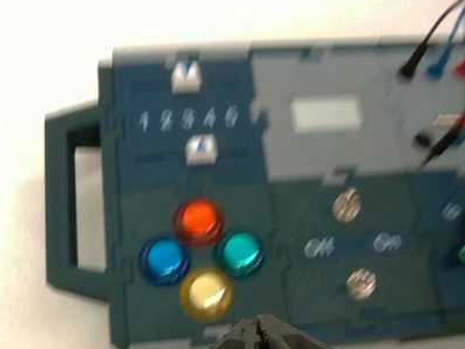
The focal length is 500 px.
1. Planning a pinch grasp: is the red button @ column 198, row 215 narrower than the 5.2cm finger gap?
yes
